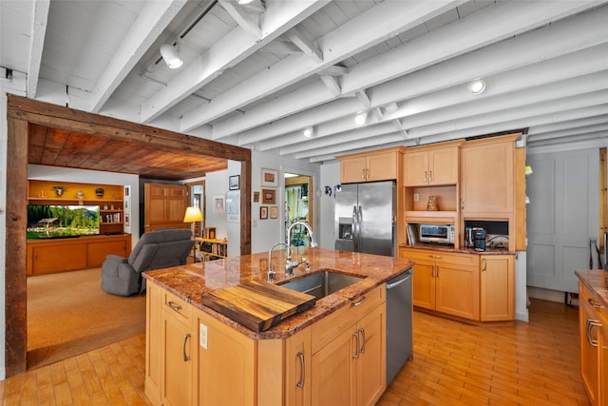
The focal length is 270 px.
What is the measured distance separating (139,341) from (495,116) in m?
4.51

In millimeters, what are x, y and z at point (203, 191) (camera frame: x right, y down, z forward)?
(-2730, -310, 7309)

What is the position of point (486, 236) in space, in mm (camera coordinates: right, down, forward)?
(2481, 451, 3641)

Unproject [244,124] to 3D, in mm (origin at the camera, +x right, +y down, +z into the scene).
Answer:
(-696, -925, 3146)

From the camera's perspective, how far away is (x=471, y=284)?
3.22 meters

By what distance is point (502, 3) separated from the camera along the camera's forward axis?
143cm

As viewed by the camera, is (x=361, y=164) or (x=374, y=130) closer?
(x=374, y=130)

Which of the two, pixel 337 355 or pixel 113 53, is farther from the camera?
pixel 113 53

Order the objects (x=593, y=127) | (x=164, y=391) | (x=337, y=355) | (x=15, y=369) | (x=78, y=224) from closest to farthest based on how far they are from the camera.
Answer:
(x=337, y=355) → (x=164, y=391) → (x=15, y=369) → (x=593, y=127) → (x=78, y=224)

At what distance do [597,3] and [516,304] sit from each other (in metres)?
3.27

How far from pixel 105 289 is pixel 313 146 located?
13.4 feet

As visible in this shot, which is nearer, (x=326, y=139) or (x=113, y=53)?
(x=113, y=53)

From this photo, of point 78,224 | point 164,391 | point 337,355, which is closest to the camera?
point 337,355

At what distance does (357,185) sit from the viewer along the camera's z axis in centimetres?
418

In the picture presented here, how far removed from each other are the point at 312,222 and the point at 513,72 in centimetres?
420

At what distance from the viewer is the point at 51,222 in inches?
237

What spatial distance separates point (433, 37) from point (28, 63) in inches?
116

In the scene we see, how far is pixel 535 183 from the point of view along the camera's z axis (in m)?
4.14

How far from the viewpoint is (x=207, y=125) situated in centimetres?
367

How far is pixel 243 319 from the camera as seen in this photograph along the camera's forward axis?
1130 millimetres

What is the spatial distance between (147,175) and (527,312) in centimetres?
853

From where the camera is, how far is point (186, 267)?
2141mm

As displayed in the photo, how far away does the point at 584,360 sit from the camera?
200 cm
